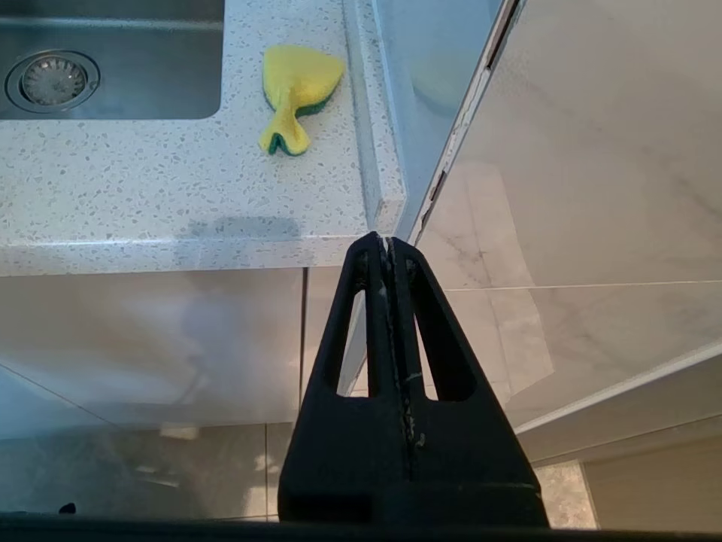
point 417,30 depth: 0.26 m
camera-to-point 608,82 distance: 0.19 m
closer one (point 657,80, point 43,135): point 657,80
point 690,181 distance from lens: 0.25 m
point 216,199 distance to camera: 0.31 m
